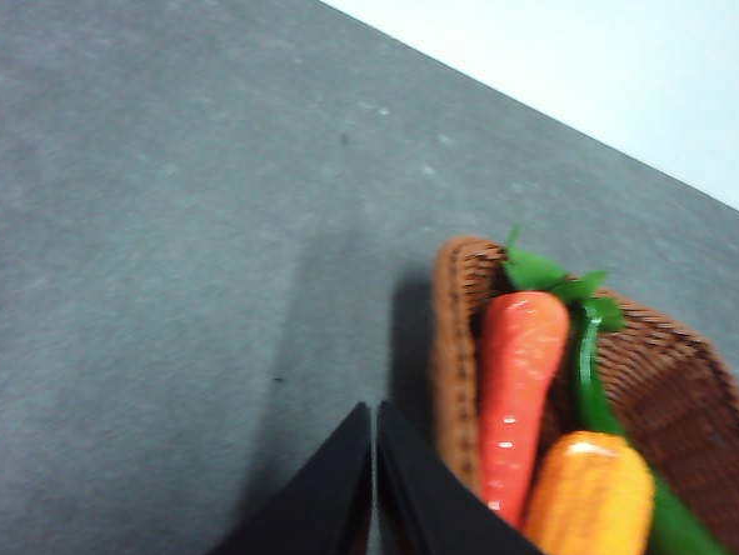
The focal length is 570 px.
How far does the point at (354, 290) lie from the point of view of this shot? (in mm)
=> 345 millimetres
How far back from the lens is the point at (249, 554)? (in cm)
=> 7.1 centimetres
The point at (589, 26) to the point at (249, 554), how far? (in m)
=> 0.733 metres
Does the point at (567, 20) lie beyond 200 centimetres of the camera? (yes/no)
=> No
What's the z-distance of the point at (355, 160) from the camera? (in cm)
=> 45.3 centimetres
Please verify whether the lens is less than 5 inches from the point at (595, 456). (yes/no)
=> No
